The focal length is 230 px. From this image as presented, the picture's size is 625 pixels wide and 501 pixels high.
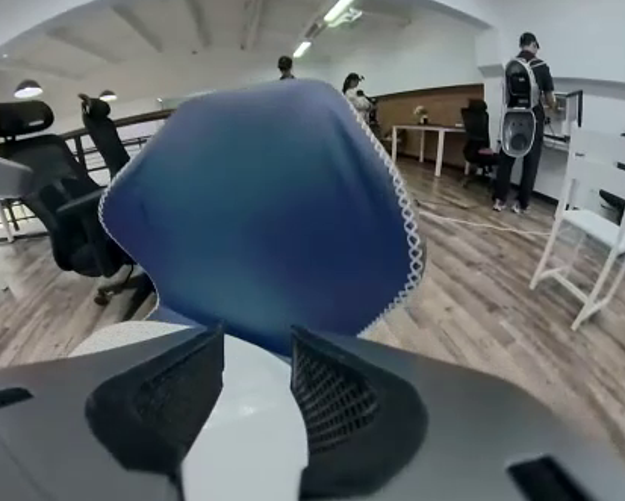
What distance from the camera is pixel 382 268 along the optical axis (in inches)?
8.43

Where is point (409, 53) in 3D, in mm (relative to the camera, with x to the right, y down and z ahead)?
(1919, -3347, 3149)

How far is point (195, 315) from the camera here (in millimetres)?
361

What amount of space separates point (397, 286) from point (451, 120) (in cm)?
412.4

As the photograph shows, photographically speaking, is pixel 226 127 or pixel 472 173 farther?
pixel 472 173

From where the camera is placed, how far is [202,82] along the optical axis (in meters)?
4.06

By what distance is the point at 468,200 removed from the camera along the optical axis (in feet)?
7.06

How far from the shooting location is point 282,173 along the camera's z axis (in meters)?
0.24

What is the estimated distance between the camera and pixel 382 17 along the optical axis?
267.1 centimetres

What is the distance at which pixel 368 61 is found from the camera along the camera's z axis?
4015 mm

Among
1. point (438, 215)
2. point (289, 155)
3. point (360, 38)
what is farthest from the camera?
point (360, 38)

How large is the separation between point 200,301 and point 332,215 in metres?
0.26

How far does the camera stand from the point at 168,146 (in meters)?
0.26

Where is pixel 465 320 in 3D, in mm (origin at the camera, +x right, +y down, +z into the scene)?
(644, 301, 913)

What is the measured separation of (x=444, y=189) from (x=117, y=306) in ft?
10.00

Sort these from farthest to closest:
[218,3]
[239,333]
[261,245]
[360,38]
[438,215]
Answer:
[360,38], [218,3], [438,215], [239,333], [261,245]

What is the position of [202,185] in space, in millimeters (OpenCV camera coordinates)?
(-143, -84, 266)

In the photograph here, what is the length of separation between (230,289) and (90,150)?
85.47 inches

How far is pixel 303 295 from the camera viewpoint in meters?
0.28

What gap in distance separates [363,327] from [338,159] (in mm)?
180

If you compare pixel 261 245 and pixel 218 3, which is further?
pixel 218 3

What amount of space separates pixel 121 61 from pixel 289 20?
157.93 inches

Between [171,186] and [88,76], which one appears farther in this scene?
[88,76]
